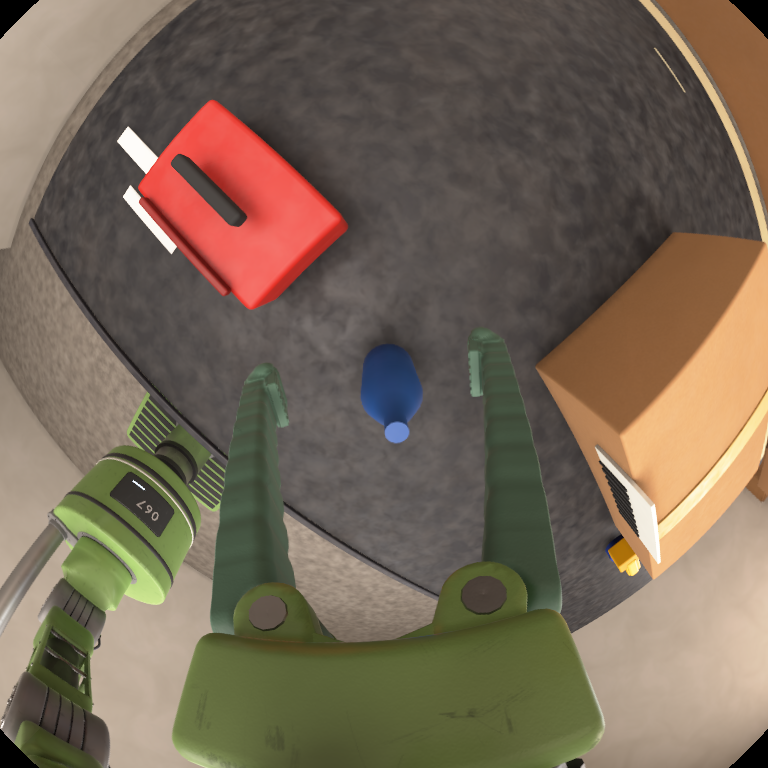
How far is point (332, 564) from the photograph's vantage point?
203.0 centimetres

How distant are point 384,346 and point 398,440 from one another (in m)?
0.212

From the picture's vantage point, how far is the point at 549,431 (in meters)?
0.625

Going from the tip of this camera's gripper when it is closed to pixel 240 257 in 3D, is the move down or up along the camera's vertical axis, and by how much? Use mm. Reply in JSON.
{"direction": "up", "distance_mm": 157}

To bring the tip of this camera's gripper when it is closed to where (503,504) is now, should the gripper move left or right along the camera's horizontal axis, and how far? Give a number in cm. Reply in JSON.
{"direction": "right", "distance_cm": 4.0}

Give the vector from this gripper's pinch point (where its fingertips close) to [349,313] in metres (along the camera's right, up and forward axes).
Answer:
(-0.051, 0.108, 0.282)

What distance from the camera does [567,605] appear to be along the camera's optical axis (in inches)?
40.94

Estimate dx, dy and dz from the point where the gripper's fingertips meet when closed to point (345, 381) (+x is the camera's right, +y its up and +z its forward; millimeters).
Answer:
(-63, -7, 329)

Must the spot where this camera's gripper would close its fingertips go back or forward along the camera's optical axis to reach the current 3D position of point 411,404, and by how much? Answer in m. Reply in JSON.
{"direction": "forward", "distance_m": 0.164}

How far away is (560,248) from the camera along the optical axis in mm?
475

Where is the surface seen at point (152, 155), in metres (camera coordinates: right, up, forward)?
(-0.446, 0.440, 0.363)

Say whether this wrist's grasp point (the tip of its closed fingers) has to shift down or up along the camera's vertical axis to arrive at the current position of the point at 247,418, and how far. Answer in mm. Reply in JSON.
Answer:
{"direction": "down", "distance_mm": 30}

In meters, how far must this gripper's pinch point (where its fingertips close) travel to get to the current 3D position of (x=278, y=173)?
0.301

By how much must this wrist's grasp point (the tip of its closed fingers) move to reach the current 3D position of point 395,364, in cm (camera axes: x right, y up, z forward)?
(2.3, 1.6, 20.3)

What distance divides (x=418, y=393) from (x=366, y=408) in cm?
7.5

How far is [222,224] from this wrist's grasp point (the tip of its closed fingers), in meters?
0.310

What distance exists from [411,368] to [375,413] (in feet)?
0.315

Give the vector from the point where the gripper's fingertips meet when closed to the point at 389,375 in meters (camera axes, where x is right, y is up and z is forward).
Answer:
(0.015, 0.000, 0.182)

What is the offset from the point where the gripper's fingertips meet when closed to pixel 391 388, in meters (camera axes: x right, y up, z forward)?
(0.017, -0.017, 0.165)

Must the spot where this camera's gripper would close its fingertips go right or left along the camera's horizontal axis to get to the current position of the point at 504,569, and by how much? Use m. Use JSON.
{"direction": "right", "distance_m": 0.033}
